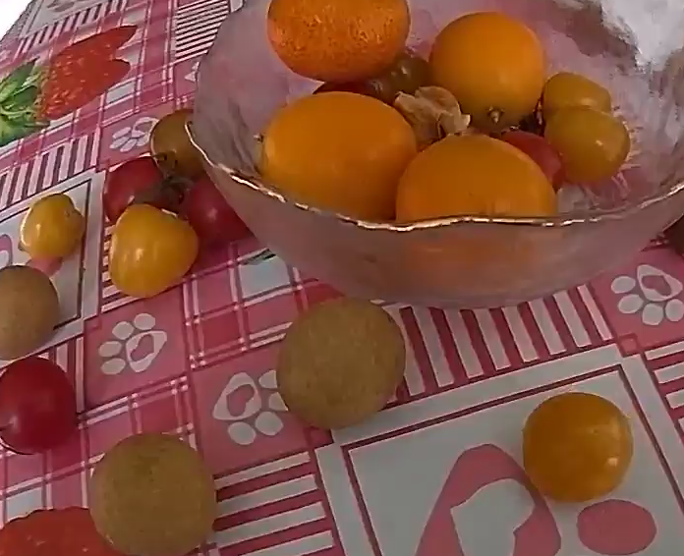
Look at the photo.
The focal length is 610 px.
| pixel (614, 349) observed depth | 12.7 cm. |
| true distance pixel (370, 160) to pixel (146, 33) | 18.7 cm. |
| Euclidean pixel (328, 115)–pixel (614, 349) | 8.5 cm. |
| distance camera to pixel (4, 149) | 22.8 cm. |
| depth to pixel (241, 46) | 15.2 cm. |
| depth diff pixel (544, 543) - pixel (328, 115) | -3.5 cm. |
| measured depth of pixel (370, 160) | 13.4 cm. |
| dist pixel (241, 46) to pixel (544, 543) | 13.9 cm. |
